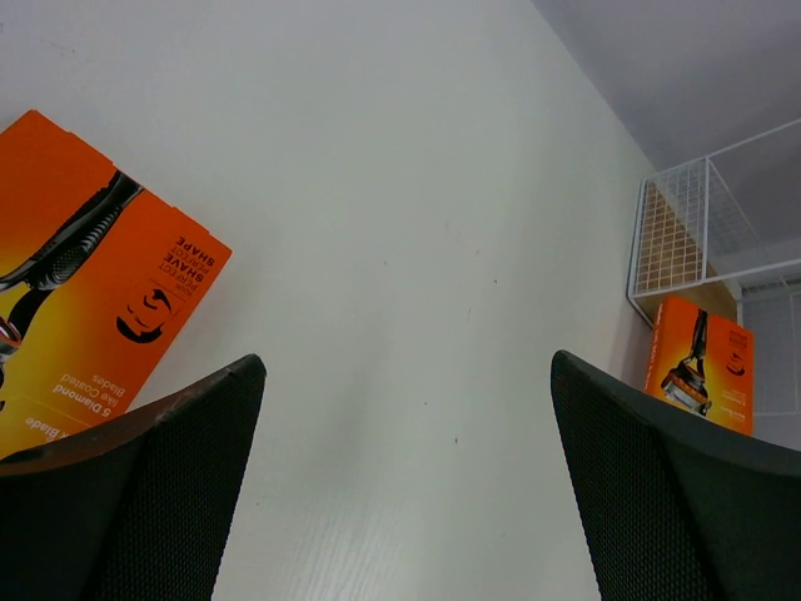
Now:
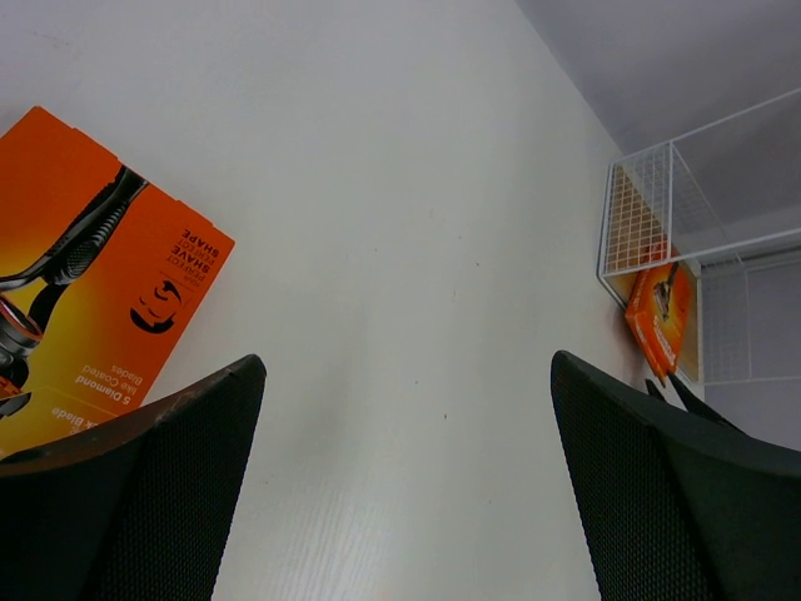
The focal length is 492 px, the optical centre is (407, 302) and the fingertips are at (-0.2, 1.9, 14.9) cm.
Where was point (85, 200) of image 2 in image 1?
[76, 205]
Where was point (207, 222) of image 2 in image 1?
[203, 229]
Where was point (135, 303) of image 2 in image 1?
[122, 311]
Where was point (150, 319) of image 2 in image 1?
[137, 328]
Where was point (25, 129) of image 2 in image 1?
[18, 132]
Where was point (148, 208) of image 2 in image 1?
[141, 214]
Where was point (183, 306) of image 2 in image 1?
[173, 315]
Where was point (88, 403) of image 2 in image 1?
[65, 414]
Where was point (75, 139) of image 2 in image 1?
[70, 143]
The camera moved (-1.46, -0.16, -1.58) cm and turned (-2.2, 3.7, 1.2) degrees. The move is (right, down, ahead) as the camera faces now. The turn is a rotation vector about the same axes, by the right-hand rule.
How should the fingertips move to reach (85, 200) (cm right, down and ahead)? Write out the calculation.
Same point in image 1: (76, 205)
Lens distortion: small
Without the rotation = (76, 205) rotated by (2.2, -3.7, -1.2) degrees = (22, 188)
Parallax in x = 22 - 85 = -63 px
Pixels from centre = 22 - 407 = -385 px
Depth = (focal length · move right - pixels from centre · move ahead) / parallax = (492 · (-1.46) - (-385) · (-1.58)) / (-63) = (-718.32 - 608.3) / (-63) = -1326.62 / (-63) = 21.1 cm
Right of the camera ≈ -14.0 cm
Down from the camera ≈ -4.4 cm
From the fingertips = (right, down, depth) - fingertips = (-14.0, -4.4, 21.1) - (-0.2, 1.9, 14.9) = (-13.8, -6.3, 6.2) cm
Between the fingers? no
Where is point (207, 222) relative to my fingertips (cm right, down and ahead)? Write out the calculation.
Same point in image 1: (203, 229)
Lens distortion: small
Without the rotation = (203, 229) rotated by (2.2, -3.7, -1.2) degrees = (161, 212)
Parallax in x = 161 - 207 = -46 px
Pixels from centre = 161 - 407 = -246 px
Depth = (focal length · move right - pixels from centre · move ahead) / parallax = (492 · (-1.46) - (-246) · (-1.58)) / (-46) = (-718.32 - 388.68) / (-46) = -1107 / (-46) = 24.1 cm
Right of the camera = (x - centre x) · depth / focal length = (207 - 407) · 24.1 / 492 = -9.8 cm
Down from the camera = (y - centre y) · depth / focal length = (222 - 302) · 24.1 / 492 = -3.9 cm
From the fingertips = (right, down, depth) - fingertips = (-9.8, -3.9, 24.1) - (-0.2, 1.9, 14.9) = (-9.6, -5.8, 9.2) cm
Between the fingers? no
